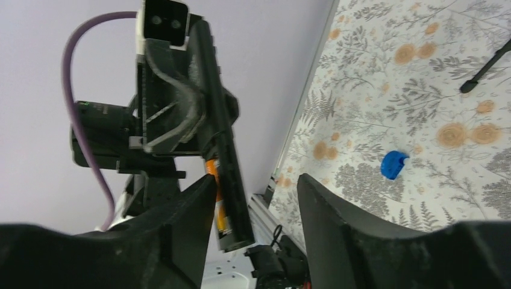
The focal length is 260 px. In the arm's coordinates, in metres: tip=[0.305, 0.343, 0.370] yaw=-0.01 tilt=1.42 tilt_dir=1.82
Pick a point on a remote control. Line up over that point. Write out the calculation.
Remote control: pixel (224, 156)
Going straight down, the gripper lands at: (256, 179)
Gap right in the picture ≈ 0.001 m
Gap up in the picture ≈ 0.010 m
Picture right, in the arm's axes = (cos(yaw), sin(yaw)) = (cos(-0.01), sin(-0.01)) = (1.000, -0.010)
Picture up, in the arm's axes = (-sin(yaw), cos(yaw)) = (0.010, 1.000)
Move = gap right × picture right + gap up × picture up = 0.001 × (1.000, -0.010) + 0.010 × (0.010, 1.000) = (0.001, 0.010) m
Target = tip + move = (0.305, 0.343) + (0.001, 0.010) = (0.306, 0.353) m
Length of the move = √(0.001² + 0.010²) = 0.010 m
Lined up already (within 0.02 m)? 0.010 < 0.02, so yes
